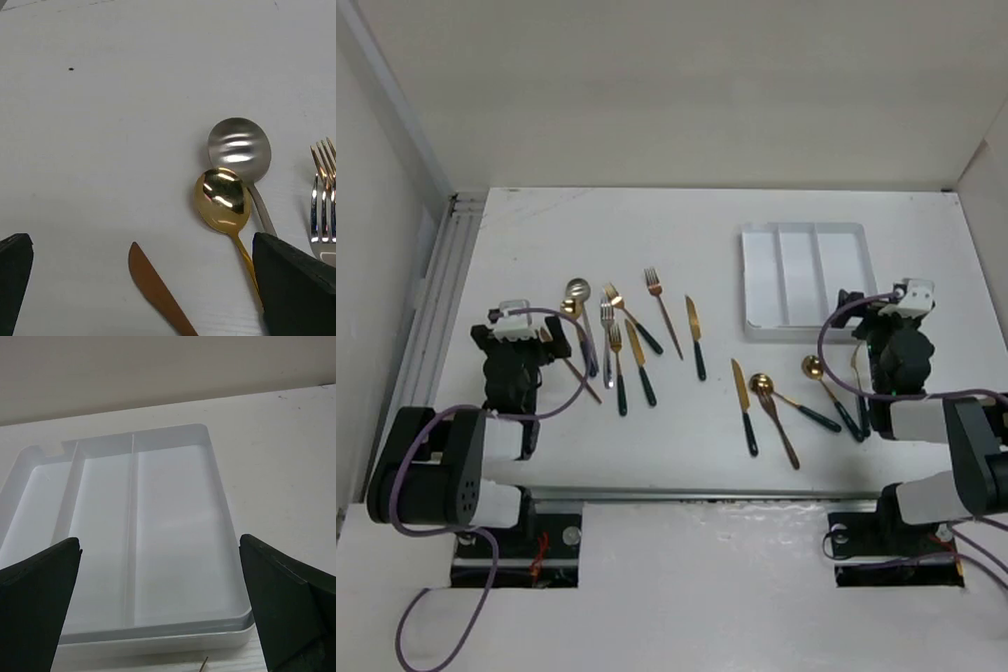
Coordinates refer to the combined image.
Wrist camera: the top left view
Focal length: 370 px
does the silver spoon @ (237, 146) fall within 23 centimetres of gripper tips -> yep
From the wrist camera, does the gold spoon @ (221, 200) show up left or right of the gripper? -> Right!
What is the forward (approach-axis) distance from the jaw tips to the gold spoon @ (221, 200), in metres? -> Around 0.070 metres forward.
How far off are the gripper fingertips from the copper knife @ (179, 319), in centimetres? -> Approximately 8.8 centimetres.
